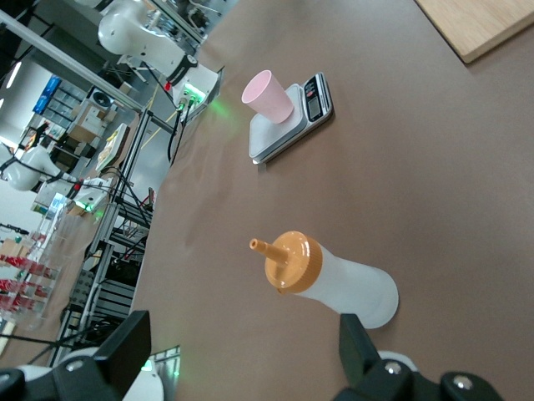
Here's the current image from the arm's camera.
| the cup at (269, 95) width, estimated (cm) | 7 |
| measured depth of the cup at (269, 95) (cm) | 59 |
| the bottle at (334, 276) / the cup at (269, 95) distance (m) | 0.41 |
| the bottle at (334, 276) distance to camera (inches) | 11 |
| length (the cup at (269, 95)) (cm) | 10 |
